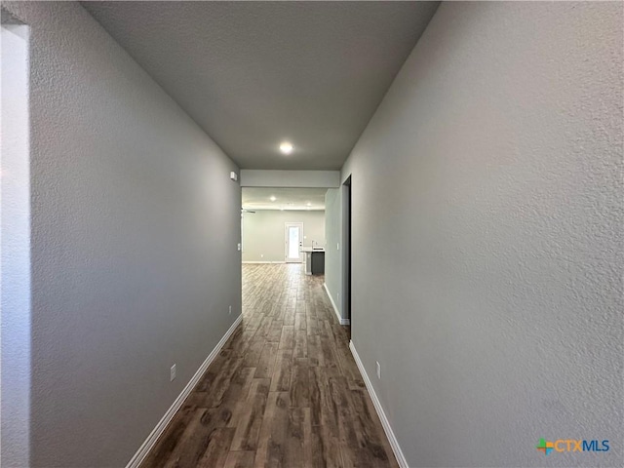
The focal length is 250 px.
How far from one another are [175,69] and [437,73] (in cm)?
151

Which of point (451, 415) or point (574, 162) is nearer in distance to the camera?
point (574, 162)

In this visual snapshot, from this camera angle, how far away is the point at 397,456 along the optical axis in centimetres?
154

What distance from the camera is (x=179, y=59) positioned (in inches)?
57.4

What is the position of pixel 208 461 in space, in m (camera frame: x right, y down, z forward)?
(-0.64, 1.40, 1.54)

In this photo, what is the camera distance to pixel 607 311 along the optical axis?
50cm

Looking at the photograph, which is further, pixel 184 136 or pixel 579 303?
pixel 184 136

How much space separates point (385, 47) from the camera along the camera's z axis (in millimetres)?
1342

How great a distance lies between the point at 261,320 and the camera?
4.17 metres

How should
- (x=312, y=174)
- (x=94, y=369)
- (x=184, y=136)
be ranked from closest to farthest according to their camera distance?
1. (x=94, y=369)
2. (x=184, y=136)
3. (x=312, y=174)

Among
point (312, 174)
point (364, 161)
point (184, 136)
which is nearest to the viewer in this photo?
point (184, 136)

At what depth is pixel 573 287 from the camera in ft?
1.84

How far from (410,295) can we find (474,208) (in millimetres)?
677

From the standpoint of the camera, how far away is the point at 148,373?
1628 millimetres

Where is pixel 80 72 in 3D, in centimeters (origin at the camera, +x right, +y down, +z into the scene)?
(-105, -73, 114)

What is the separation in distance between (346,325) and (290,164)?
8.74 feet

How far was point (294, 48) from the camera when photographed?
134cm

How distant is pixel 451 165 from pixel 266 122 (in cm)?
179

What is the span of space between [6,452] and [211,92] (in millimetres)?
2053

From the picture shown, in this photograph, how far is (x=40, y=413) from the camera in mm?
959

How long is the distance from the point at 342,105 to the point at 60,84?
166 cm

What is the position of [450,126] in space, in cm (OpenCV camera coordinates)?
(57, -44, 103)

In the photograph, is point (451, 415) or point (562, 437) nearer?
point (562, 437)
